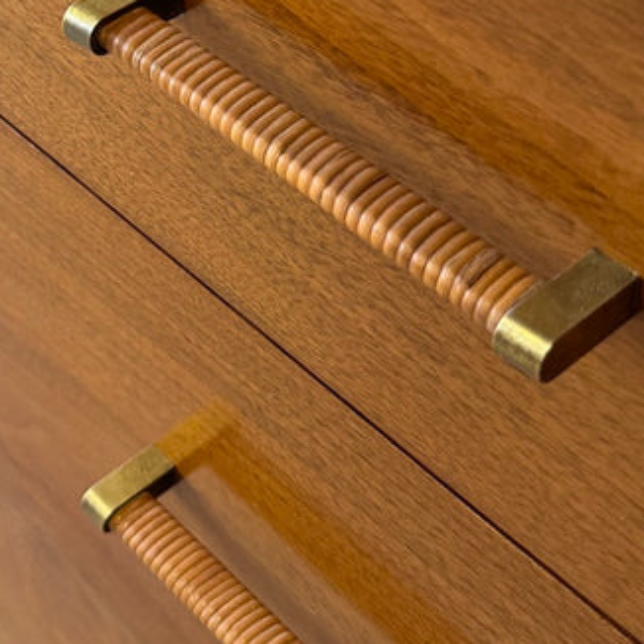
(1) The brass handle end cap seen at x=567, y=315 width?
Solution: The width across the brass handle end cap seen at x=567, y=315 works out to 0.5 inches.
(2) distance from camera to the brass handle end cap seen at x=567, y=315?
Solution: The z-distance from the camera to the brass handle end cap seen at x=567, y=315 is 15.6 inches.
(3) Can u tell how long the brass handle end cap seen at x=567, y=315 is
Solution: Tip to tip, the brass handle end cap seen at x=567, y=315 measures about 1.0 inches.
